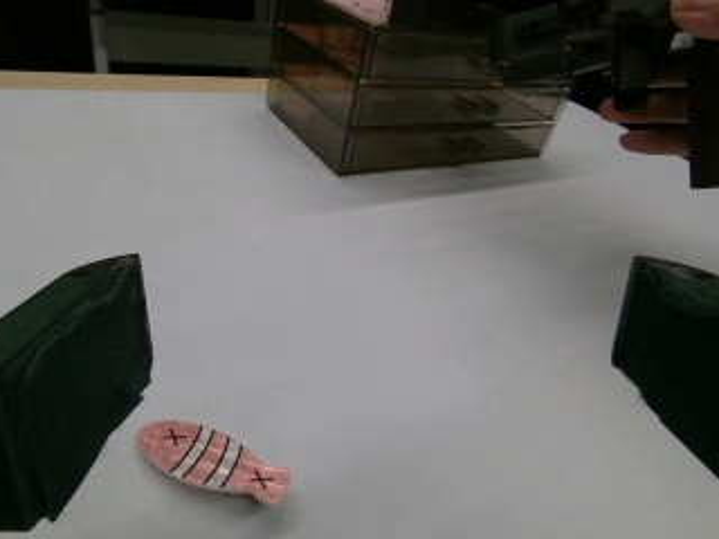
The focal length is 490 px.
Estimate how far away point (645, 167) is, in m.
0.531
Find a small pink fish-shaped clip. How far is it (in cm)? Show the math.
Location: (194, 452)
Edges: (140, 436), (285, 484)
Apparent size = sqrt((285 - 140)^2 + (484 - 436)^2) = 153 px
Real size: about 5.3 cm
Distance = focal length * real size / apparent size = 490 * 5.3 / 153 = 17.0 cm
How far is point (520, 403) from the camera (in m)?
0.220
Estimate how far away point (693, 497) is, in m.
0.200
